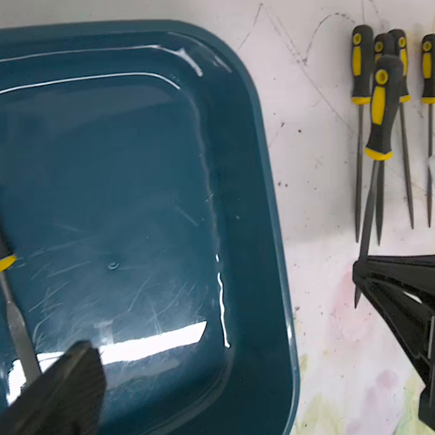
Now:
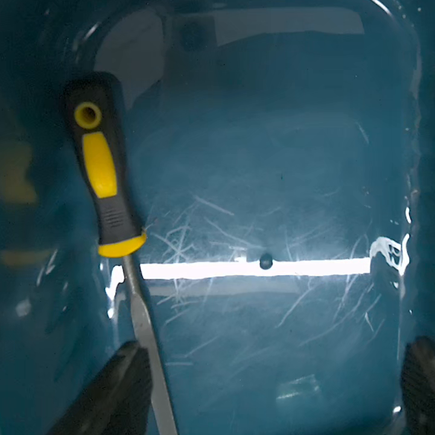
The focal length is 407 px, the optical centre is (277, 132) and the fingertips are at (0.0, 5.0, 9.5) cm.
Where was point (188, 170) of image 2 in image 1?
[46, 205]
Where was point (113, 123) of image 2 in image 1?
out of view
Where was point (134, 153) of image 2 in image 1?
[3, 196]
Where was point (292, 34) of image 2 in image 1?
[112, 104]
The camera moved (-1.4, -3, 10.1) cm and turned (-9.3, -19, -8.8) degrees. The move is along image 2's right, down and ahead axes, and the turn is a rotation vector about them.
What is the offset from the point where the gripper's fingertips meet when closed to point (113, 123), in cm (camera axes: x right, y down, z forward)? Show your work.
In image 1: out of view, so can't triangulate
Depth by eye ≈ 14.0 cm
Right of the camera = (x − centre x) × depth / focal length = (113 − 277) × 14.0 / 407 = -5.6 cm
Down from the camera = (y − centre y) × depth / focal length = (123 − 132) × 14.0 / 407 = -0.3 cm
Offset = (right, down, depth) − fingertips = (-5.6, -0.3, 14.0) − (0.0, 5.0, 9.5) = (-5.6, -5.3, 4.5) cm
Between the fingers? no
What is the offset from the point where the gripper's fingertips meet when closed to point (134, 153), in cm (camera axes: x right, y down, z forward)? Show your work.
In image 1: (3, 196)
Lens distortion: small
Corrected for the turn = (3, 196) rotated by (9.3, 19, 8.8) degrees = (168, 98)
Shift in y = 98 − 153 = -55 px
Pixels from centre = 98 − 132 = -34 px
Depth = (focal length × move down − pixels from centre × move ahead) / shift = (407 × (-3) − (-34) × 10.1) / (-55) = (-1221 − (-343.4)) / (-55) = -877.6 / (-55) = 16.0 cm
Right of the camera = (x − centre x) × depth / focal length = (134 − 277) × 16.0 / 407 = -5.6 cm
Down from the camera = (y − centre y) × depth / focal length = (153 − 132) × 16.0 / 407 = 0.8 cm
Offset = (right, down, depth) − fingertips = (-5.6, 0.8, 16.0) − (0.0, 5.0, 9.5) = (-5.6, -4.2, 6.5) cm
Between the fingers? no
